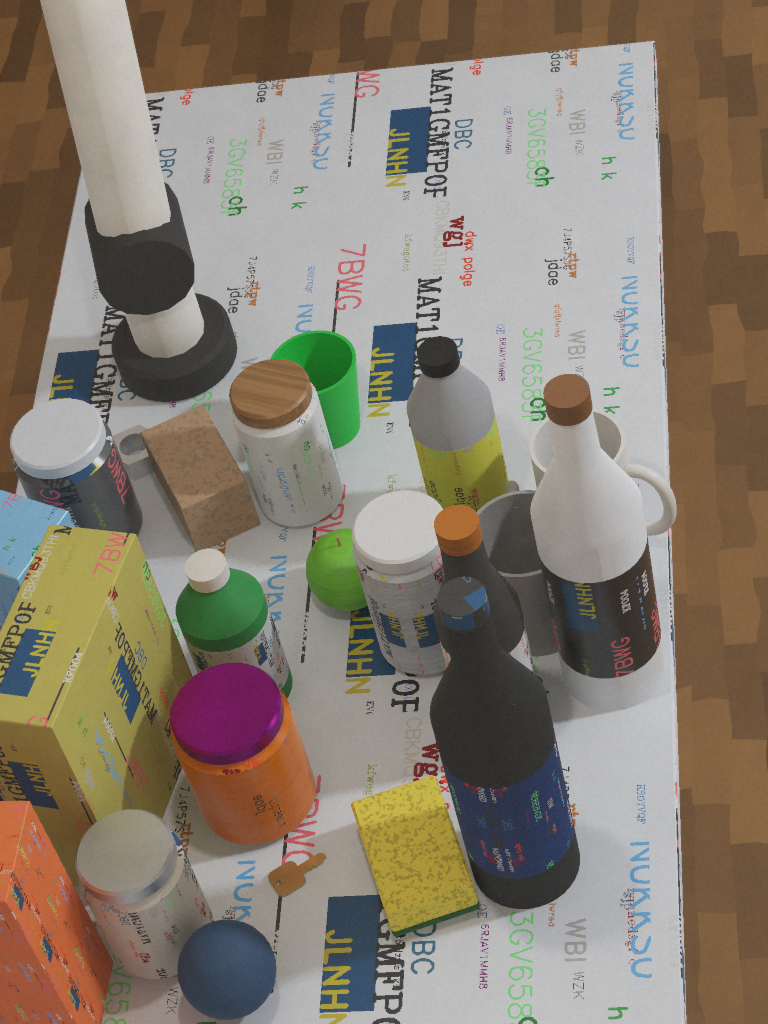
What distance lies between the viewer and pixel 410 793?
1.663 metres

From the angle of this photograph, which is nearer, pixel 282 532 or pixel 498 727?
pixel 498 727

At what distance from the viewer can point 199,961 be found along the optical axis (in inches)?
61.83

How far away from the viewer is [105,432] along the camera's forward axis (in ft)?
6.036

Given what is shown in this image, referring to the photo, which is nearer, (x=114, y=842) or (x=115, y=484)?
(x=114, y=842)

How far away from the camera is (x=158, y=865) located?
156.4 centimetres

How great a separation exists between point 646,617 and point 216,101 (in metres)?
0.826

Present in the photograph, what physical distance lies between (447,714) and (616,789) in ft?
0.773

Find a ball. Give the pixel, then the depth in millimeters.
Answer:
[226,969], 1565 millimeters

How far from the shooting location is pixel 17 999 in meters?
1.552

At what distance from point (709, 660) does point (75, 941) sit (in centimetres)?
108.5

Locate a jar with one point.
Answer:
[75,466]

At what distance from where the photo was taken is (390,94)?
7.262 feet

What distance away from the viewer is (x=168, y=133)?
7.328 ft

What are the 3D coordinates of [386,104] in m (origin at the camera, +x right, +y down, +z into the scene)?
(0.002, -0.379, 2.205)

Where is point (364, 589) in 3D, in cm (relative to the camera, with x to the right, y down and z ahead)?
(-1.4, 5.6, 171.9)

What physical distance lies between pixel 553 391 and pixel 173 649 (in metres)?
0.370

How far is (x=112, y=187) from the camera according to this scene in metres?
1.847

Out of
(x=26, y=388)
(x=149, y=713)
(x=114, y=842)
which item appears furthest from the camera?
(x=26, y=388)
